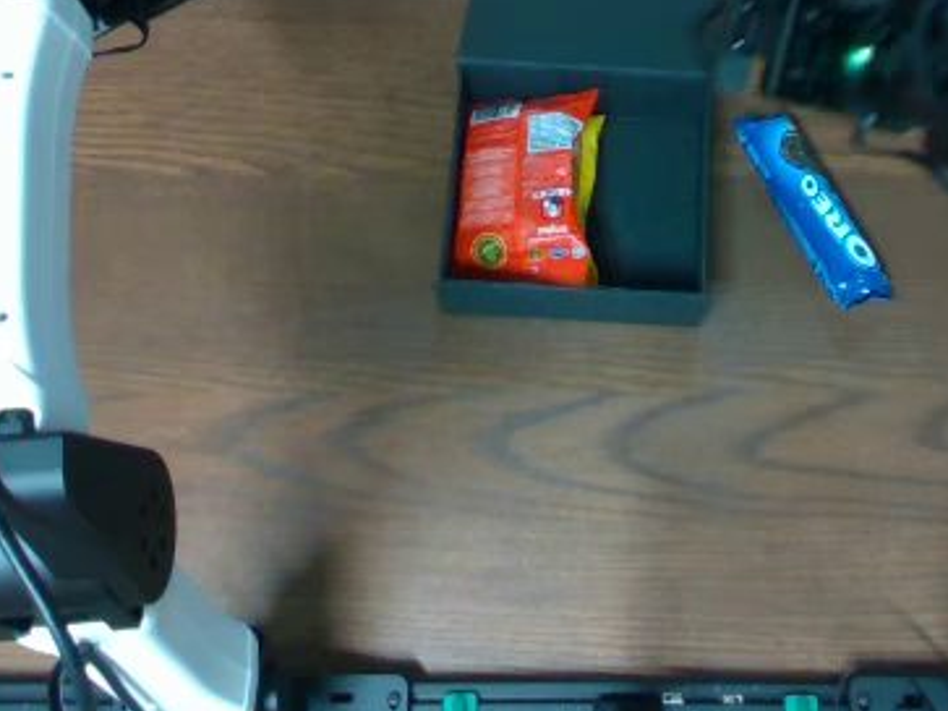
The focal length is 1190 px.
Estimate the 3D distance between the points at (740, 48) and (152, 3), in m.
0.32
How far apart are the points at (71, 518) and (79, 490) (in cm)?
1.1
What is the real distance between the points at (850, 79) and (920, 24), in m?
0.05
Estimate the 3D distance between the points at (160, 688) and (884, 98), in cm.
46.4
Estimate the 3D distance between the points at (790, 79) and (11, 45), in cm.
37.5
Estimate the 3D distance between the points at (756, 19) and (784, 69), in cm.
3.3
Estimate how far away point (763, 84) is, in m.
0.64
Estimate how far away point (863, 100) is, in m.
0.62
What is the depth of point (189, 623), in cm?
59.8
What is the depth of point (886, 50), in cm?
59.5
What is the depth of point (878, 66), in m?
0.60
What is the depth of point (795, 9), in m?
0.63
